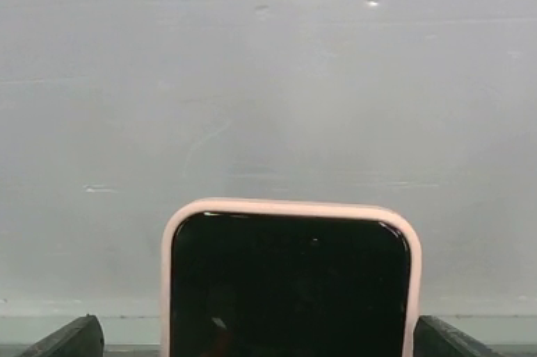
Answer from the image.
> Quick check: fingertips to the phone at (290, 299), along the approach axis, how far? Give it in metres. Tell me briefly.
Estimated 0.013 meters.
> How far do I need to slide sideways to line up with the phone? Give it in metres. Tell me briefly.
About 0.009 meters to the right.
